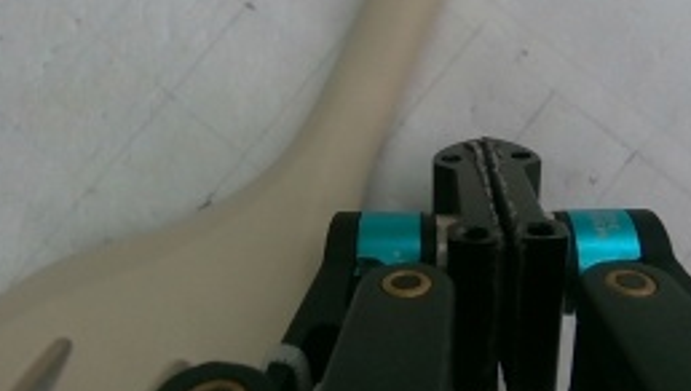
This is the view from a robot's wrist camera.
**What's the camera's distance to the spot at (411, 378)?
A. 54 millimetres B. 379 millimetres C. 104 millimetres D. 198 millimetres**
A

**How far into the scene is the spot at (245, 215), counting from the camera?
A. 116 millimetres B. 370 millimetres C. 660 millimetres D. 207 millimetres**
A

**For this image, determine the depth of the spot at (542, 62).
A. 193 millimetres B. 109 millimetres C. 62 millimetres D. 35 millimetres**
B

